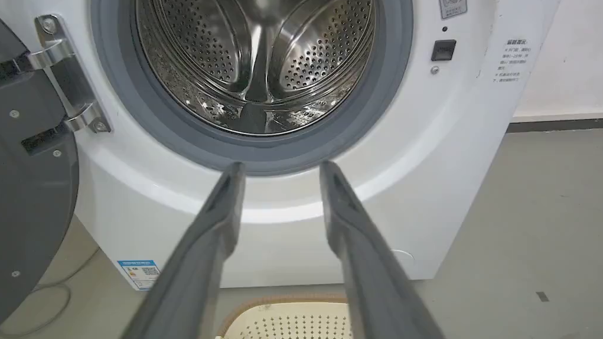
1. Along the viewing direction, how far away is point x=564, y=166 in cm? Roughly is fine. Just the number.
86
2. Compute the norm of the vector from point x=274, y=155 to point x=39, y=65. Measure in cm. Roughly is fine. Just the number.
28
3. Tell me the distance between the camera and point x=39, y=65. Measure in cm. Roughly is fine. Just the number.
26
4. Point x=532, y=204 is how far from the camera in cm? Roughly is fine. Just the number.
77
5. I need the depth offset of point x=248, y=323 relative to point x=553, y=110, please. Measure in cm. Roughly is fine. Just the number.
-49
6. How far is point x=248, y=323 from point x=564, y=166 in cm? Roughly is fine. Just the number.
99
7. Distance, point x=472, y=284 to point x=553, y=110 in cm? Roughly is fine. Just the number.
72
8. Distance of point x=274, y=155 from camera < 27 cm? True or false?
false
